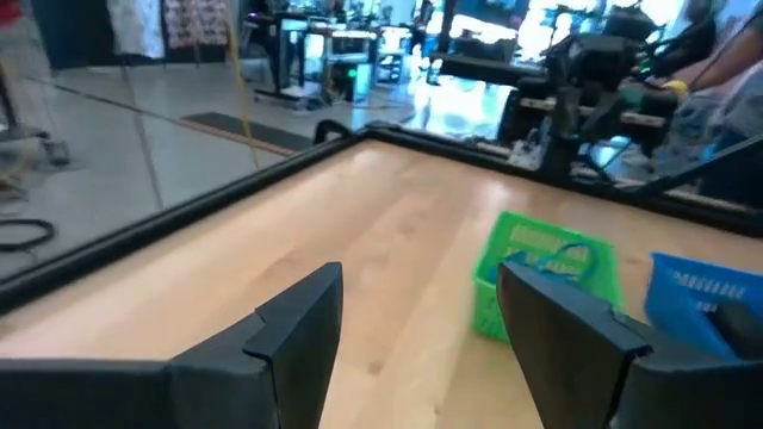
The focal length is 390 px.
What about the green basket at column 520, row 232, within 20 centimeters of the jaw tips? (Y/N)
N
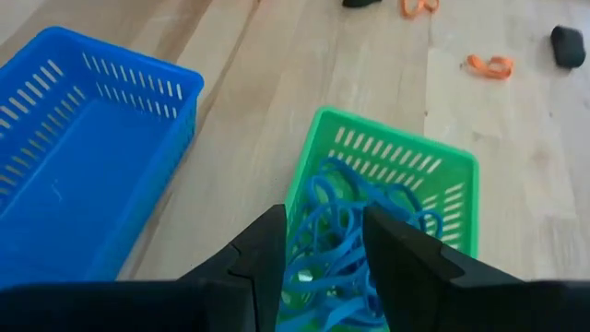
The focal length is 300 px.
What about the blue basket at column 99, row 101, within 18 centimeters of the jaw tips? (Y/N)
N
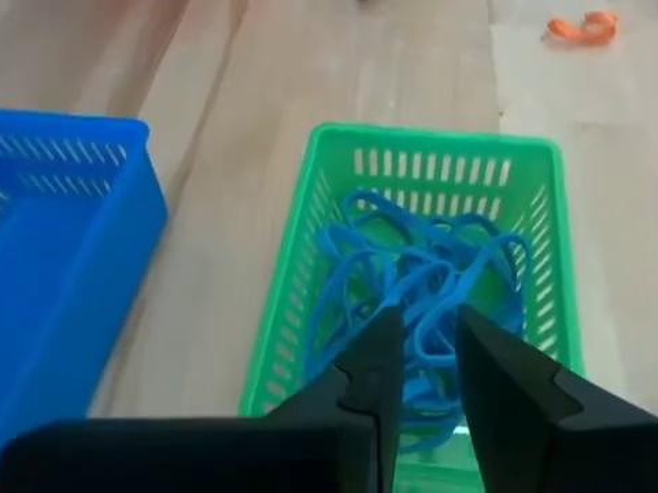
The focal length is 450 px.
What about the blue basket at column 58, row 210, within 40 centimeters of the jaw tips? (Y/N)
Y
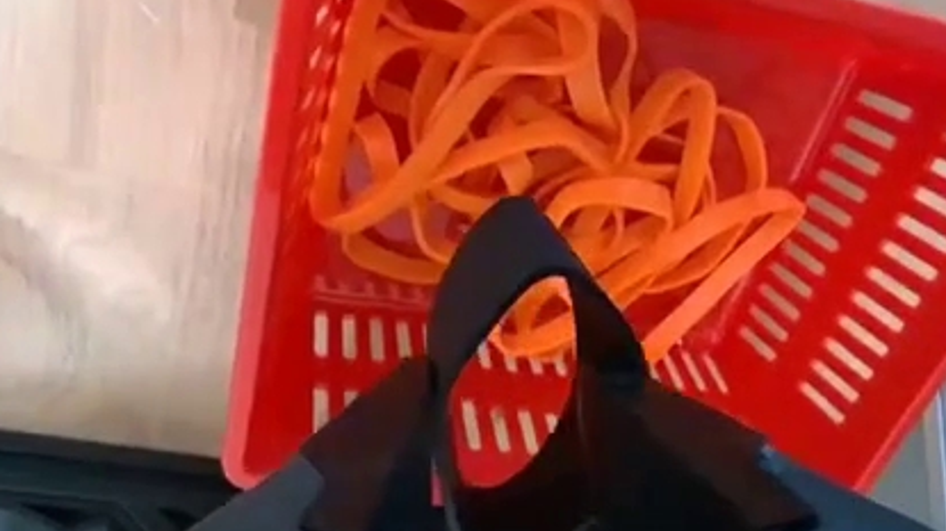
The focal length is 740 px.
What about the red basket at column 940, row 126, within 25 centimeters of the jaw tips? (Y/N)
Y
